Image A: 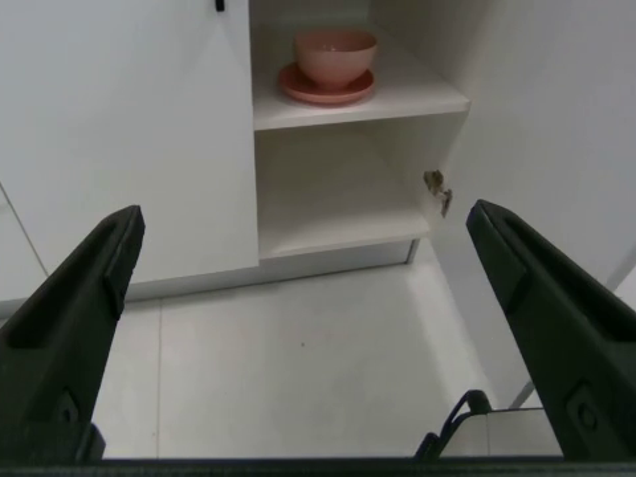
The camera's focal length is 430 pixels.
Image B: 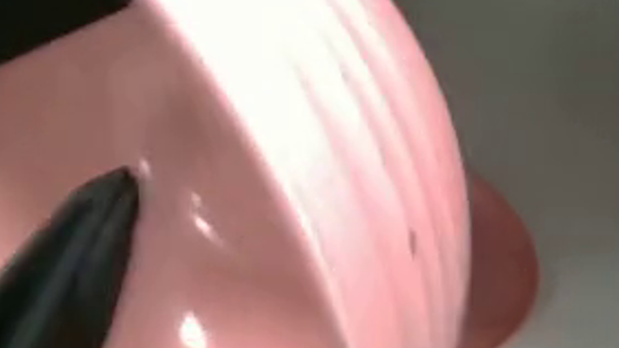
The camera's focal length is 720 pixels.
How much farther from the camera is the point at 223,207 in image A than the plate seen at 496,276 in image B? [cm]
35.4

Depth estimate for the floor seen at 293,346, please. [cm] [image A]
81.3

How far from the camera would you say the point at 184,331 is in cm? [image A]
81.2

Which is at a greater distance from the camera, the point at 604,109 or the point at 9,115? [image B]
point at 604,109

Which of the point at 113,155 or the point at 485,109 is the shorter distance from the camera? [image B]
point at 113,155

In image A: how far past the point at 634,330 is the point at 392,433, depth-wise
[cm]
62.9

